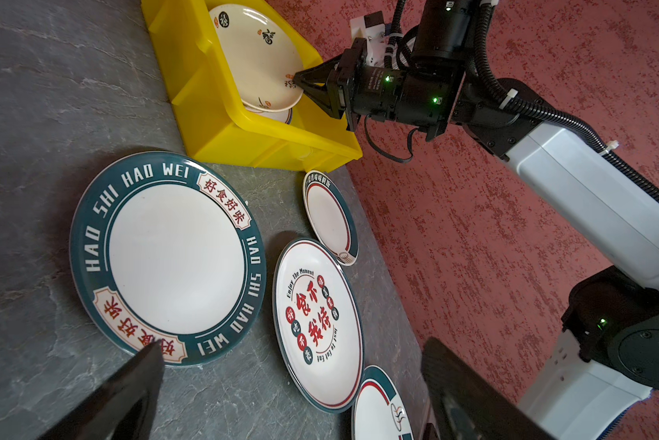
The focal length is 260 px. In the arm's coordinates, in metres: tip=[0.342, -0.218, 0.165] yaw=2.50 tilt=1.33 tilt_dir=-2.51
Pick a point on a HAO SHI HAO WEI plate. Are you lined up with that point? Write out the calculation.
HAO SHI HAO WEI plate: at (167, 251)
Spot straight below the gripper: (110, 398)
Gap right in the picture: about 0.000 m
Gap up in the picture: about 0.101 m
Picture right, in the arm's axes = (cos(yaw), sin(yaw)) = (cos(2.50), sin(2.50)) = (-0.801, 0.598)
Picture up, in the arm's axes = (-sin(yaw), cos(yaw)) = (-0.598, -0.801)
Move = gap right * picture right + gap up * picture up = 0.000 * (-0.801, 0.598) + 0.101 * (-0.598, -0.801) = (-0.060, -0.081) m
Goal = tip + move = (0.342, -0.218) + (-0.060, -0.081) = (0.282, -0.299) m
Distance to move = sqrt((-0.060)^2 + (-0.081)^2) = 0.101 m
Lined up (within 0.02 m)? 0.101 >= 0.02, so no
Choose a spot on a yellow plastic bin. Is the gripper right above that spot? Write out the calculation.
Yellow plastic bin: at (226, 134)
Spot straight below the gripper: (110, 398)
Gap right in the picture: about -0.004 m
Gap up in the picture: about 0.206 m
Picture right, in the arm's axes = (cos(yaw), sin(yaw)) = (cos(2.50), sin(2.50)) = (-0.801, 0.598)
Picture up, in the arm's axes = (-sin(yaw), cos(yaw)) = (-0.598, -0.801)
Move = gap right * picture right + gap up * picture up = -0.004 * (-0.801, 0.598) + 0.206 * (-0.598, -0.801) = (-0.120, -0.167) m
Goal = tip + move = (0.342, -0.218) + (-0.120, -0.167) = (0.222, -0.385) m
Distance to move = sqrt((-0.120)^2 + (-0.167)^2) = 0.206 m
Lined up (within 0.02 m)? 0.206 >= 0.02, so no
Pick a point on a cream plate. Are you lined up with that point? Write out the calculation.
Cream plate: at (263, 58)
Spot straight below the gripper: (110, 398)
Gap right in the picture: about 0.013 m
Gap up in the picture: about 0.389 m
Picture right, in the arm's axes = (cos(yaw), sin(yaw)) = (cos(2.50), sin(2.50)) = (-0.801, 0.598)
Picture up, in the arm's axes = (-sin(yaw), cos(yaw)) = (-0.598, -0.801)
Move = gap right * picture right + gap up * picture up = 0.013 * (-0.801, 0.598) + 0.389 * (-0.598, -0.801) = (-0.243, -0.304) m
Goal = tip + move = (0.342, -0.218) + (-0.243, -0.304) = (0.099, -0.522) m
Distance to move = sqrt((-0.243)^2 + (-0.304)^2) = 0.389 m
Lined up (within 0.02 m)? 0.389 >= 0.02, so no
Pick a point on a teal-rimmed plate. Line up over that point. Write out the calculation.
Teal-rimmed plate: at (331, 219)
Spot straight below the gripper: (110, 398)
Gap right in the picture: about 0.282 m
Gap up in the picture: about 0.301 m
Picture right, in the arm's axes = (cos(yaw), sin(yaw)) = (cos(2.50), sin(2.50)) = (-0.801, 0.598)
Picture up, in the arm's axes = (-sin(yaw), cos(yaw)) = (-0.598, -0.801)
Move = gap right * picture right + gap up * picture up = 0.282 * (-0.801, 0.598) + 0.301 * (-0.598, -0.801) = (-0.406, -0.072) m
Goal = tip + move = (0.342, -0.218) + (-0.406, -0.072) = (-0.064, -0.290) m
Distance to move = sqrt((-0.406)^2 + (-0.072)^2) = 0.412 m
Lined up before the move (within 0.02 m)? 0.412 >= 0.02, so no
